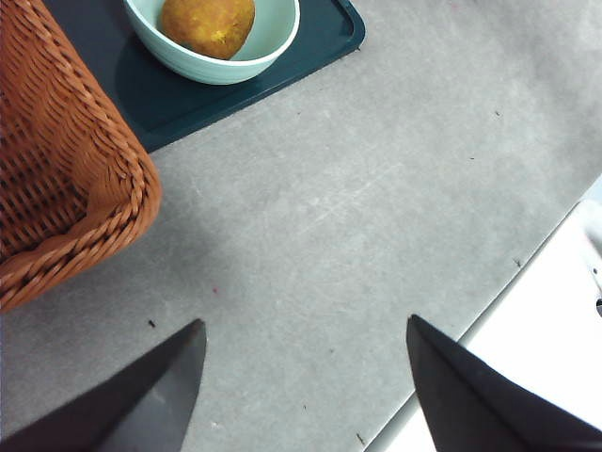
Input: Tell me how far into the scene the point at (x=178, y=166) sits, measured from the camera. In centimeters, please. Format: JSON
Output: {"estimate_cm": 30.1}
Input: What distance separates the point at (x=178, y=166) from the point at (x=101, y=340)? In centimeters, please. Format: JSON
Output: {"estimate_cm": 12.3}
Input: How much farther into the scene does the point at (x=324, y=179) lie than the point at (x=101, y=340)? In centimeters, please. Format: JSON
Output: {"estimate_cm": 9.2}
Input: When you look at this picture and think about how far things are from the camera, which would you say is nearer, the point at (x=182, y=314) or the point at (x=563, y=373)? Format: JSON
Output: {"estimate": "point at (x=182, y=314)"}
Input: Depth of the point at (x=124, y=186) from the viewer? In centimeters, please. Format: JSON
Output: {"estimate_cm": 22.7}
Input: The point at (x=338, y=199) — depth? In centimeters, please. Format: JSON
Output: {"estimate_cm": 34.4}
Input: What is the distance between the point at (x=563, y=373) and the point at (x=338, y=199), measured point to point? In centimeters, please. Format: JSON
Output: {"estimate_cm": 25.6}
